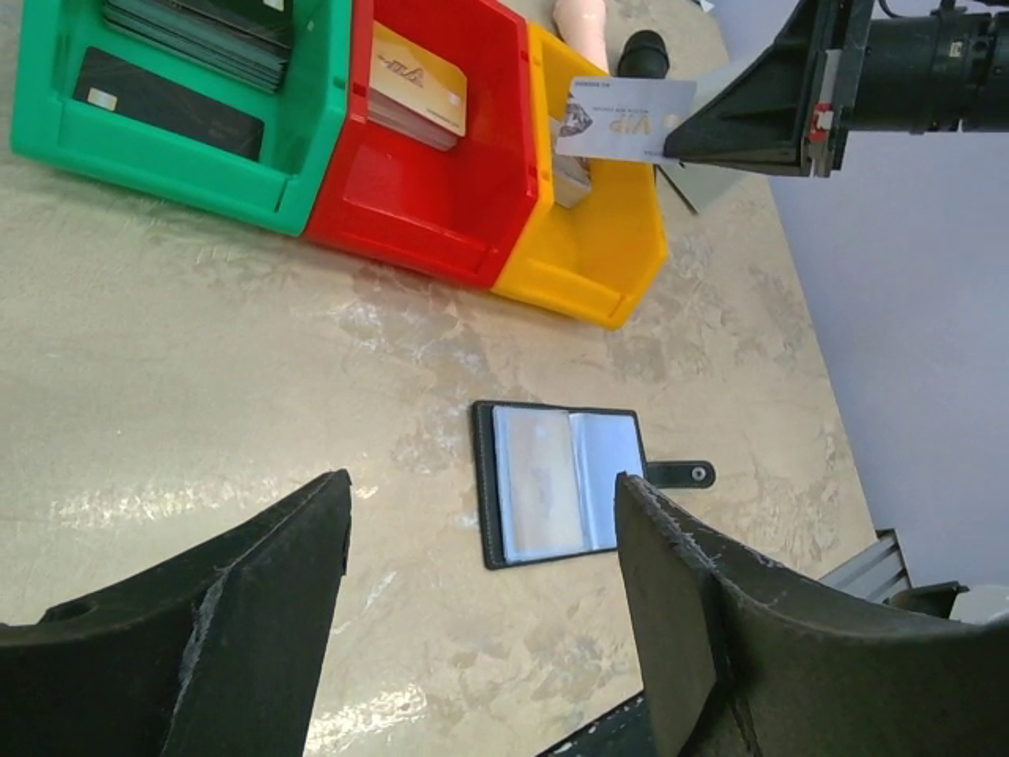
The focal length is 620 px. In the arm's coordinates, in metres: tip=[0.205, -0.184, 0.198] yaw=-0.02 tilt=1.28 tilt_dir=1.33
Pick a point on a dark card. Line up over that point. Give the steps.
Dark card: at (114, 85)
Where the gripper would land: (254, 548)
Error right in the picture ≈ -0.102 m
Error up in the picture ≈ 0.214 m
Picture right, in the arm's axes = (cos(yaw), sin(yaw)) = (cos(-0.02), sin(-0.02)) = (1.000, -0.020)
Picture up, in the arm's axes = (-sin(yaw), cos(yaw)) = (0.020, 1.000)
Move = error right × picture right + error up × picture up = -0.102 × (1.000, -0.020) + 0.214 × (0.020, 1.000) = (-0.098, 0.216) m
Target = tip + move = (0.205, -0.184) + (-0.098, 0.216) = (0.107, 0.032) m
Distance to move = √((-0.098)² + 0.216²) = 0.237 m
Lined up to begin with (within 0.02 m)? 0.237 ≥ 0.02, so no
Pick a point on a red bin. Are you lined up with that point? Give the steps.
Red bin: at (407, 185)
Where the gripper would land: (254, 548)
Error right in the picture ≈ 0.061 m
Error up in the picture ≈ 0.236 m
Picture right, in the arm's axes = (cos(yaw), sin(yaw)) = (cos(-0.02), sin(-0.02)) = (1.000, -0.020)
Picture up, in the arm's axes = (-sin(yaw), cos(yaw)) = (0.020, 1.000)
Move = error right × picture right + error up × picture up = 0.061 × (1.000, -0.020) + 0.236 × (0.020, 1.000) = (0.066, 0.235) m
Target = tip + move = (0.205, -0.184) + (0.066, 0.235) = (0.271, 0.051) m
Distance to move = √(0.066² + 0.235²) = 0.244 m
Lined up (within 0.02 m)? 0.244 ≥ 0.02, so no
